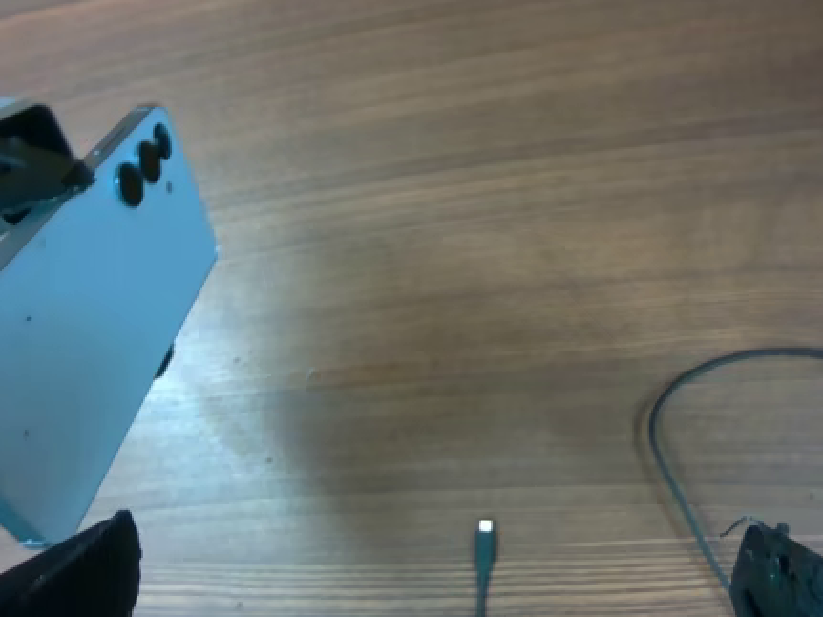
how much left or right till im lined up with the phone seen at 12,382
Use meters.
That's 0.107 m to the left.

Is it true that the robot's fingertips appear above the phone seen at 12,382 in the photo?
No.

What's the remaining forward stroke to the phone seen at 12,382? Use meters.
The phone seen at 12,382 is 0.062 m ahead.

